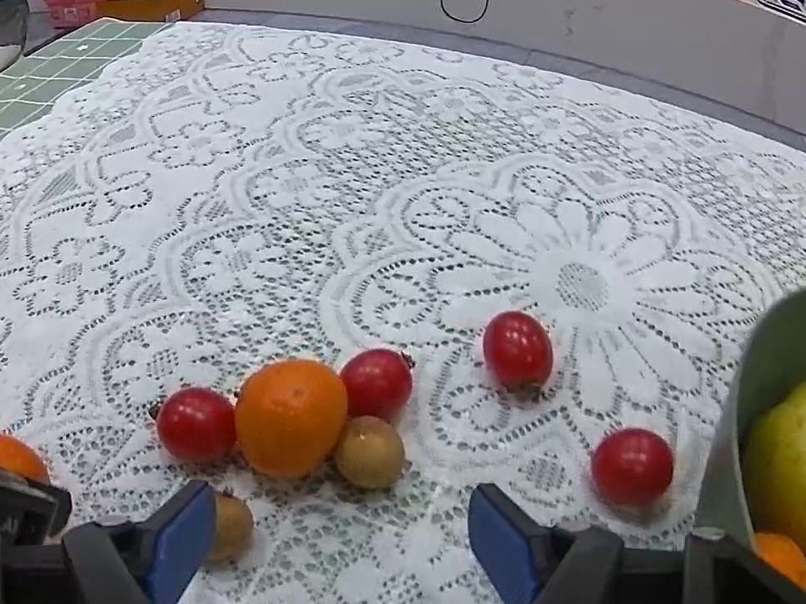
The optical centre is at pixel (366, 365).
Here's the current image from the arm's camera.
<question>Give three numbers, x, y, z, in m: the position of the kiwi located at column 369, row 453 relative to the camera, with axes x right, y down, z forward.</question>
<answer>(0.009, 0.037, 0.217)</answer>
